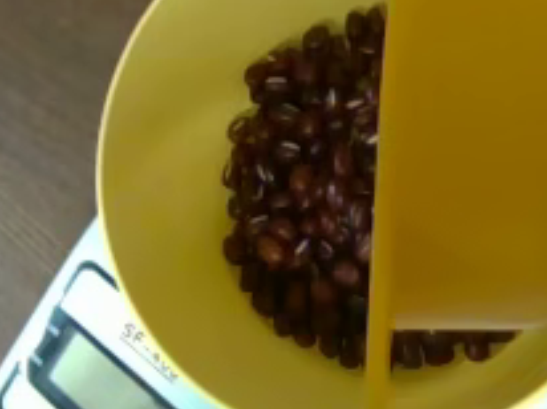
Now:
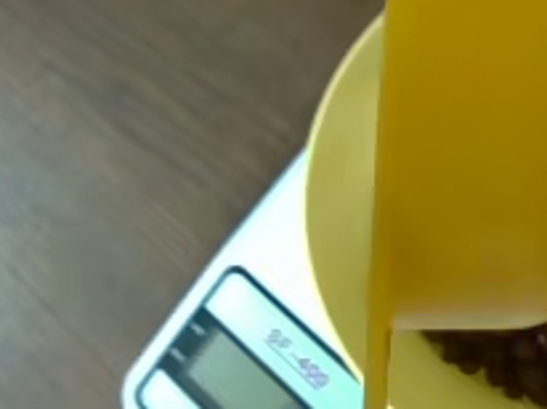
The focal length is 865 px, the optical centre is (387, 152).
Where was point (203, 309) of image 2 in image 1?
[58, 310]
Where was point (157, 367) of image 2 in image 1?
[17, 373]
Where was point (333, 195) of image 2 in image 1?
[136, 168]
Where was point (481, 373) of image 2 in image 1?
[316, 344]
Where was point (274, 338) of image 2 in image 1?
[128, 333]
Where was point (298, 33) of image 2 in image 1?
hidden
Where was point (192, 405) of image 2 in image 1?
out of view
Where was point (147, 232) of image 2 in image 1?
[12, 239]
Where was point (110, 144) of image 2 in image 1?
out of view
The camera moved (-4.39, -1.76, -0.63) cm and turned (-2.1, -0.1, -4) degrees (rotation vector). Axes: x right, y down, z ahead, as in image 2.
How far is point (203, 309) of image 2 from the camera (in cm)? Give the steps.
Same point in image 1: (58, 310)
Lens distortion: small
Corrected for the turn = (58, 310) rotated by (2.1, 0.1, 4) degrees = (52, 254)
Disparity in x = 52 - 203 = -151 px
Pixels from centre = 52 - 387 = -335 px
Depth = (focal length · move right - pixels from centre · move ahead) / disparity = (865 · (-4.39) - (-335) · (-0.63)) / (-151) = (-3797.35 - 211.05) / (-151) = -4008.4 / (-151) = 26.5 cm
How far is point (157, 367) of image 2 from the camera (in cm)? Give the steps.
Same point in image 1: (17, 373)
Lens distortion: small
Corrected for the turn = (17, 373) rotated by (2.1, 0.1, 4) degrees = (8, 313)
Disparity in x = 8 - 157 = -149 px
Pixels from centre = 8 - 387 = -379 px
Depth = (focal length · move right - pixels from centre · move ahead) / disparity = (865 · (-4.39) - (-379) · (-0.63)) / (-149) = (-3797.35 - 238.77) / (-149) = -4036.12 / (-149) = 27.1 cm
